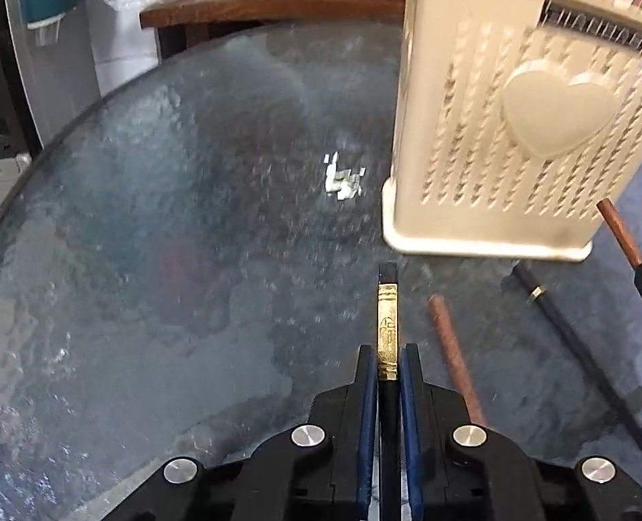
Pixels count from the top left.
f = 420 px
So how far away from us is the spot at pixel (632,248) in this picture in cm?
Answer: 15 centimeters.
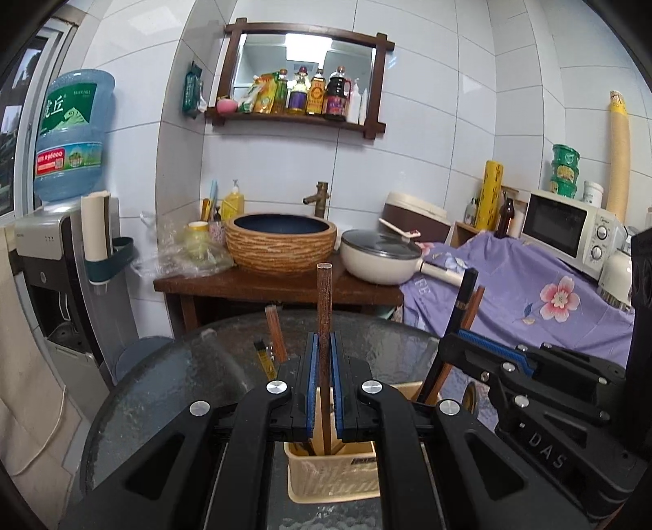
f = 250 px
So how far away from us is the spot at pixel (492,275) in this picture in cm?
Answer: 82 centimeters.
